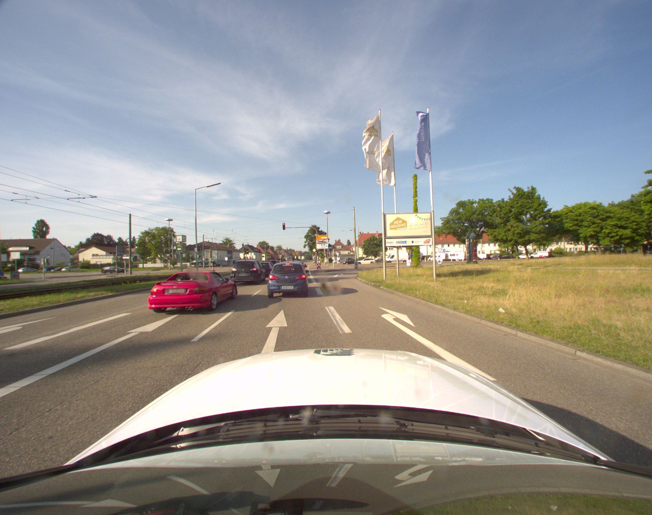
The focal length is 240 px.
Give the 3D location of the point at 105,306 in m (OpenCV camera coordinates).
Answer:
(-7.87, 1.75, 8.52)

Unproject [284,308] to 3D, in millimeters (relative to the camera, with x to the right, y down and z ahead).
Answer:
(-1468, 1652, 7742)

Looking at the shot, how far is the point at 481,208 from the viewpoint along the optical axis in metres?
52.0

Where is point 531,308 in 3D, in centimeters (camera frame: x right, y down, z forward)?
(560, 145, 681)

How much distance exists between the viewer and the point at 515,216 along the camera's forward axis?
118 ft

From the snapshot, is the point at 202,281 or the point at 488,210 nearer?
the point at 202,281

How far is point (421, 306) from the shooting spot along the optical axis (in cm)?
799

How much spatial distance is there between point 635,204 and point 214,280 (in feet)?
206

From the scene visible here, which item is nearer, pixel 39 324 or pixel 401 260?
pixel 39 324

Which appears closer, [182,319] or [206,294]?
[182,319]

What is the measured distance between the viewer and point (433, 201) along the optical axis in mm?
15798

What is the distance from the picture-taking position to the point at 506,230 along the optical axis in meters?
37.1

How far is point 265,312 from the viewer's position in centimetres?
725

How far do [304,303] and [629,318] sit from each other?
28.3 feet

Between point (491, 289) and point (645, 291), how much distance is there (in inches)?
197

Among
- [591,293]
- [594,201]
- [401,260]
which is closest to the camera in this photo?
[591,293]

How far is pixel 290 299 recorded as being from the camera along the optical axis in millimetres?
9767

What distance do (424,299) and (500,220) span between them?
128ft

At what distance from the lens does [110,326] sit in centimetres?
591

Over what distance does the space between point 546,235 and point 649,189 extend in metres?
18.8

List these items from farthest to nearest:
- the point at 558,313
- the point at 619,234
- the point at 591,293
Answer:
the point at 619,234 > the point at 591,293 > the point at 558,313

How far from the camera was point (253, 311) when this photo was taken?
24.6ft

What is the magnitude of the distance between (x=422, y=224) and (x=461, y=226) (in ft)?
145
